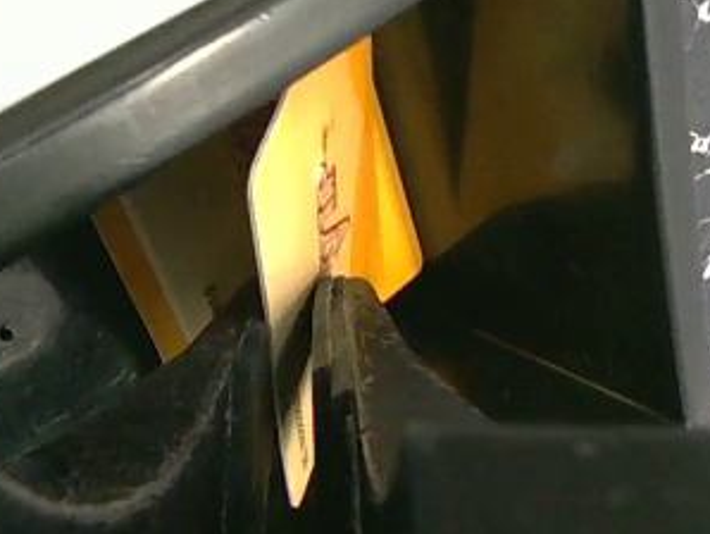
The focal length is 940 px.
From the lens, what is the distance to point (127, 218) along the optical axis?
0.508 ft

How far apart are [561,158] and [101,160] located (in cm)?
9.5

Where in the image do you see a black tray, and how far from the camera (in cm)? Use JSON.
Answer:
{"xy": [537, 296], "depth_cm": 18.3}

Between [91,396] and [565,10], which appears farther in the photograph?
[91,396]

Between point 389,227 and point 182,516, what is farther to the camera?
point 389,227

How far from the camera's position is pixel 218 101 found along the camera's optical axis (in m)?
0.084

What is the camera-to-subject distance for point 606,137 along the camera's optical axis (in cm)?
14.4

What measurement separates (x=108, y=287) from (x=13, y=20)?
10.5 centimetres

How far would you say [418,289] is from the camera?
21.3 centimetres

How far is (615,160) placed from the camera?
146mm

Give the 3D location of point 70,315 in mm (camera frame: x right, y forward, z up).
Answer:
(-51, 169, -9)

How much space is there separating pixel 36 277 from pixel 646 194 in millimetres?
103

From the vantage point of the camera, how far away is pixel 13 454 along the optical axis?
17.0cm

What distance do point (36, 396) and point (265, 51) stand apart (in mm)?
107

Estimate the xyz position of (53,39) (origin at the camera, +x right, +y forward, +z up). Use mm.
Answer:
(-24, 74, 18)

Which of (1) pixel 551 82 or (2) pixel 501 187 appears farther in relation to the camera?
(2) pixel 501 187

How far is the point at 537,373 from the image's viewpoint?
19.1 cm

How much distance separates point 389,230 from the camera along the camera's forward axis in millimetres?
195

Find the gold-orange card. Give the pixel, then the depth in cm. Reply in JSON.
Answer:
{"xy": [327, 172], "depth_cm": 14.5}
